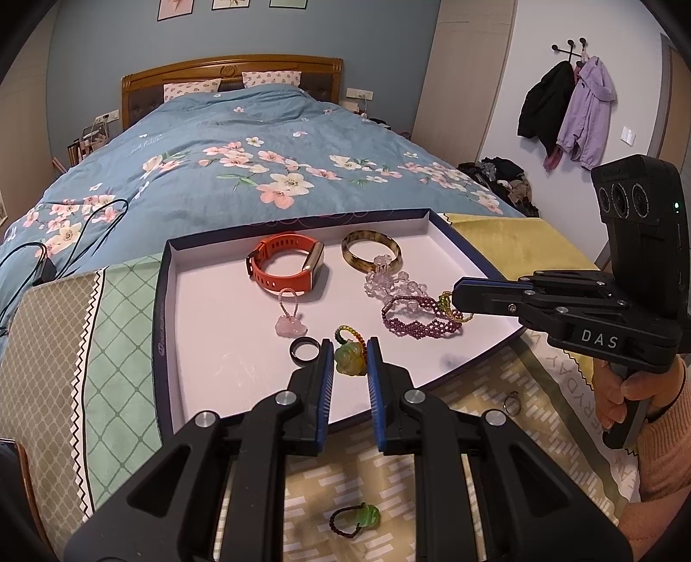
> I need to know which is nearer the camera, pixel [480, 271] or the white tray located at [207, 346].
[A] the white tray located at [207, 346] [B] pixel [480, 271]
A
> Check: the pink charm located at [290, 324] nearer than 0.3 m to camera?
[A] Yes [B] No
A
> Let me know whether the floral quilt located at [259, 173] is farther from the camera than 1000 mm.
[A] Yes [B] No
B
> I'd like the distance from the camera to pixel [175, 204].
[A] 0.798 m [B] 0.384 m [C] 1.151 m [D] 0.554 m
B
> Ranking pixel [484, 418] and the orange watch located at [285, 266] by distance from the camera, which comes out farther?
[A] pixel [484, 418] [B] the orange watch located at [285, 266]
B
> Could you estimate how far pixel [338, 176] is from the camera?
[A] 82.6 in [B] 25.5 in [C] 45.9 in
B
